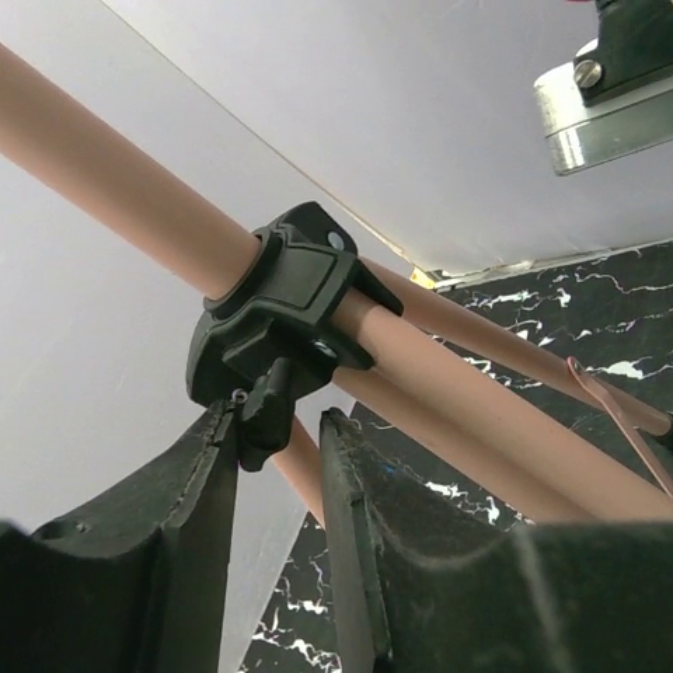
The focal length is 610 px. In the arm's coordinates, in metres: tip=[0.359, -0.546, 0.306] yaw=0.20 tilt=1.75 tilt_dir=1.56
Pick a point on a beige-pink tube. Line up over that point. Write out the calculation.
Beige-pink tube: at (440, 316)
Going straight down, the gripper lands at: (278, 414)
Gap right in the picture ≈ 0.028 m
Gap up in the picture ≈ 0.064 m
Picture right, in the arm's axes = (cos(yaw), sin(yaw)) = (cos(0.20), sin(0.20)) = (0.980, 0.199)
Picture up, in the arm's axes = (-sin(yaw), cos(yaw)) = (-0.199, 0.980)
Move = gap right · picture right + gap up · picture up = 0.028 · (0.980, 0.199) + 0.064 · (-0.199, 0.980) = (0.015, 0.068) m
Target = tip + move = (0.359, -0.546) + (0.015, 0.068) = (0.374, -0.478) m
Length of the move = √(0.015² + 0.068²) = 0.070 m
Lined up before the move (within 0.02 m)? 0.070 ≥ 0.02, so no
